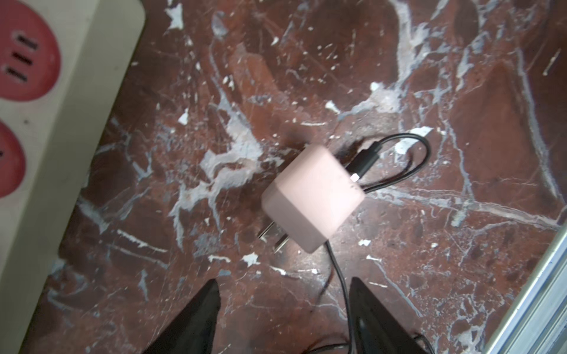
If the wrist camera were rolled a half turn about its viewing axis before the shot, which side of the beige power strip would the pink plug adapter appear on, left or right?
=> left
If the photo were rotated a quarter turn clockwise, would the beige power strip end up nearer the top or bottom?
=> top
